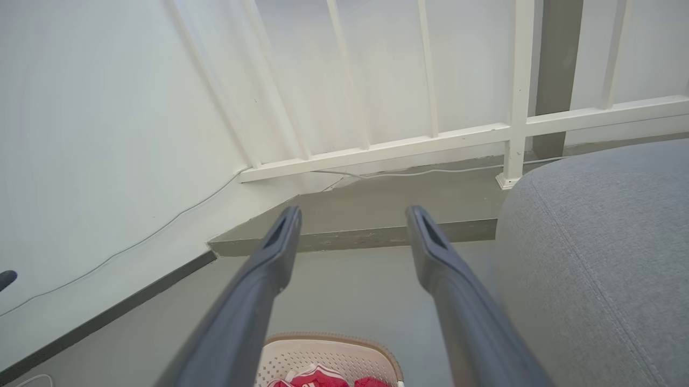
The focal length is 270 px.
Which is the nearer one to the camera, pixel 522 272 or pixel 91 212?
pixel 522 272

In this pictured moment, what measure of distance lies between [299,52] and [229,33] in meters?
0.214

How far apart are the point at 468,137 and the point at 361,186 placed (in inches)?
16.17

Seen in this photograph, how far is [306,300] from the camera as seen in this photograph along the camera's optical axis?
0.707 metres

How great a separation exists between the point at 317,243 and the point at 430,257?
2.552 ft

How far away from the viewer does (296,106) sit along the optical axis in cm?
92.8

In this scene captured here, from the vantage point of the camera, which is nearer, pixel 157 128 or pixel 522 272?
pixel 522 272

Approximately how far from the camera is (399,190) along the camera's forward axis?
0.902 metres

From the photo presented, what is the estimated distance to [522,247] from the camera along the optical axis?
358mm

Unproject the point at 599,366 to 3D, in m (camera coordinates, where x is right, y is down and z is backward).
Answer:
(0.212, 0.146, -0.205)

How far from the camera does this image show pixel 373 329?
1.934ft

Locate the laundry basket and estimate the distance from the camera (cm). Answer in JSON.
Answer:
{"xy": [328, 355], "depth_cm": 47.3}

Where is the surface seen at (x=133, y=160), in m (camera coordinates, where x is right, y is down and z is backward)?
(-0.618, -0.093, -0.747)

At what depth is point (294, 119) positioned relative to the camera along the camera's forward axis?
0.778 m

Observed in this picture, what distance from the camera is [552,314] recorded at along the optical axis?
0.274 m

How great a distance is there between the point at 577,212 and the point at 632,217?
1.91 inches

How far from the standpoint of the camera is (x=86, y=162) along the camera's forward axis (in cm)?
68.7

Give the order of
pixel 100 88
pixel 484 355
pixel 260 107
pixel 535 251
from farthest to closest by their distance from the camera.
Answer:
pixel 260 107, pixel 100 88, pixel 535 251, pixel 484 355
